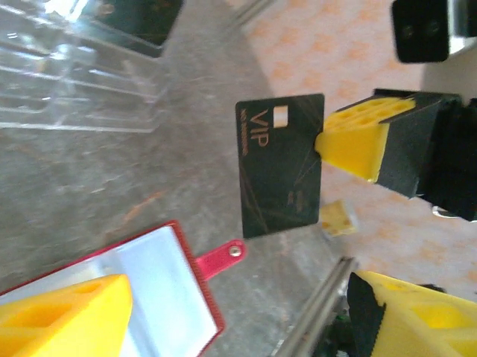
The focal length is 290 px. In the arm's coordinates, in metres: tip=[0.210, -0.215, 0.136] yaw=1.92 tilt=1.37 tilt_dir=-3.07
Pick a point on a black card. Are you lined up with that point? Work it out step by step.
Black card: pixel (279, 129)
Where the gripper would land if lowered vertically: (42, 351)
Gap right in the picture ≈ 0.019 m
Gap up in the picture ≈ 0.093 m
Picture right, in the arm's axes = (cos(yaw), sin(yaw)) = (cos(1.92), sin(1.92)) = (-0.342, 0.940)
Picture up, in the arm's axes = (-sin(yaw), cos(yaw)) = (-0.940, -0.342)
Move = gap right * picture right + gap up * picture up = 0.019 * (-0.342, 0.940) + 0.093 * (-0.940, -0.342) = (-0.094, -0.014) m
New position = tip + move = (0.210, -0.215) + (-0.094, -0.014) = (0.116, -0.229) m
Distance to move = sqrt((-0.094)^2 + (-0.014)^2) = 0.095 m
Lined up (within 0.02 m)? 0.095 >= 0.02, so no
